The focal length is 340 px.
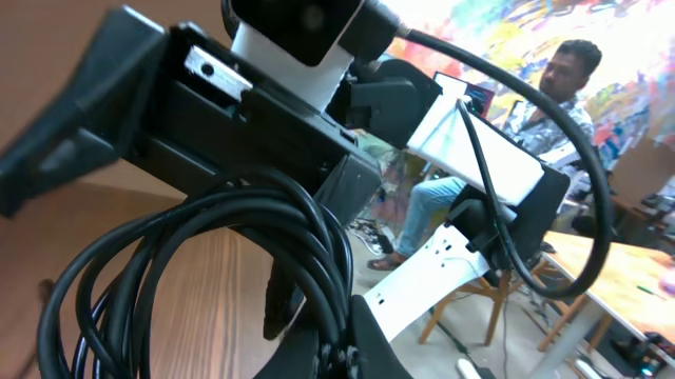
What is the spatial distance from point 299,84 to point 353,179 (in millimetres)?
52

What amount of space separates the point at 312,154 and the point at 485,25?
2631 millimetres

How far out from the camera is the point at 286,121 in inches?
5.90

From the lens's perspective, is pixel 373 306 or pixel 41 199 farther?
pixel 41 199

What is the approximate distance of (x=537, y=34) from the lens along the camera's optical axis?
238.6 cm

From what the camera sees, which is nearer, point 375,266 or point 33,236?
point 33,236

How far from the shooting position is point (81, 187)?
2.568 ft

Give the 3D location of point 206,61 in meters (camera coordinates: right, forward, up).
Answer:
(-0.058, 0.150, 0.057)

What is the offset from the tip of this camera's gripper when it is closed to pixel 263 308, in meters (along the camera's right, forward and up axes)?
(-0.141, 0.551, -0.191)

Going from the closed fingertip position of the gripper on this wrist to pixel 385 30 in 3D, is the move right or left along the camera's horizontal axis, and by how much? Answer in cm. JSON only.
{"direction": "right", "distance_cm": 1.9}

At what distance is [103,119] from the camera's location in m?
0.114

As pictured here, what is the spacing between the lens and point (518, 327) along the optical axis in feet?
7.308

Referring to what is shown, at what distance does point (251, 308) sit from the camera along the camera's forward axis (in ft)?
2.089

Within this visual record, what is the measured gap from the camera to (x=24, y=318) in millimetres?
484

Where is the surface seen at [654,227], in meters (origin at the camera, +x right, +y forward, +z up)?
(2.163, 2.312, -0.257)

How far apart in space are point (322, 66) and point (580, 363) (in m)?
2.296

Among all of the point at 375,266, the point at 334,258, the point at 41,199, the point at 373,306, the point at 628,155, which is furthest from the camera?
the point at 628,155

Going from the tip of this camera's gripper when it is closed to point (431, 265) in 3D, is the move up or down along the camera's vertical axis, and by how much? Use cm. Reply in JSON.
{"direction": "down", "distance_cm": 5.5}

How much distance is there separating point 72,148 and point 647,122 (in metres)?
3.801

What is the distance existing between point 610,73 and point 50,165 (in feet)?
11.159

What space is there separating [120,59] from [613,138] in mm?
3610

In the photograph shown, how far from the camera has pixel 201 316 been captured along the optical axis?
58.5 cm

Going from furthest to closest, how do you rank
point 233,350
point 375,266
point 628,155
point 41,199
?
point 628,155 > point 375,266 > point 41,199 > point 233,350

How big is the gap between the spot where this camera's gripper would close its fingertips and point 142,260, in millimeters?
57

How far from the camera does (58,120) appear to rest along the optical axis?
0.094 m

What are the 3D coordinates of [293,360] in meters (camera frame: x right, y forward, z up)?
(-0.008, 0.059, -0.030)

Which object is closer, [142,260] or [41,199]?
[142,260]
